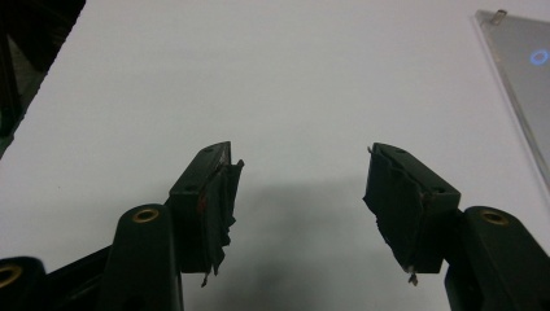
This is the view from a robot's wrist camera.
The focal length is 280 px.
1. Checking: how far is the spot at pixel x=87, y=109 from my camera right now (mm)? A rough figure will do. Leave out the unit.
167
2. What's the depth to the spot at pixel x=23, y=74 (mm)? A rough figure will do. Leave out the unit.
1038
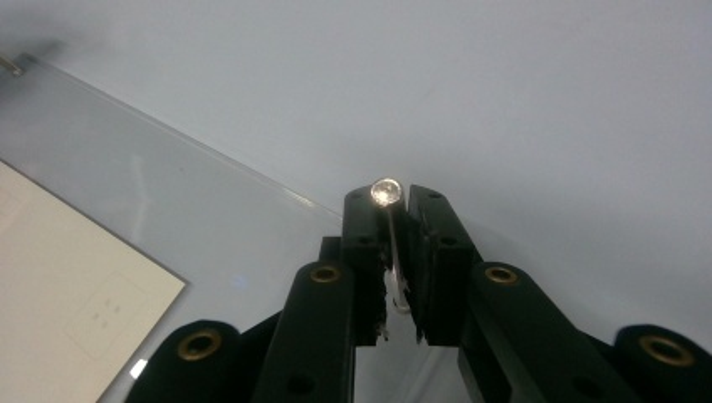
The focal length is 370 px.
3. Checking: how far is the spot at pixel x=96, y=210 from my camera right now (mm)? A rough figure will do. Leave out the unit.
174
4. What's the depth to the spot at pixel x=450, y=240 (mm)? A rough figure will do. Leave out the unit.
78
